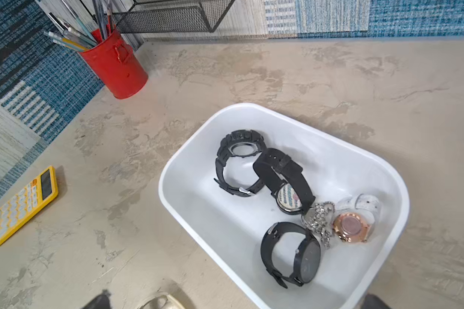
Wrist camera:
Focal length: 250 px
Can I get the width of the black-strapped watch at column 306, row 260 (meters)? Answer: 0.058 m
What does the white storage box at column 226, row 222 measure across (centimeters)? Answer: 16.8 cm
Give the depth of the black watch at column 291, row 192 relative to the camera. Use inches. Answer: 11.7 in
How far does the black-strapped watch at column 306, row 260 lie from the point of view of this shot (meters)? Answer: 0.243 m
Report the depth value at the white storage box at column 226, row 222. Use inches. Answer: 12.9 in
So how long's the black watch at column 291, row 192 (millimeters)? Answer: 81 mm
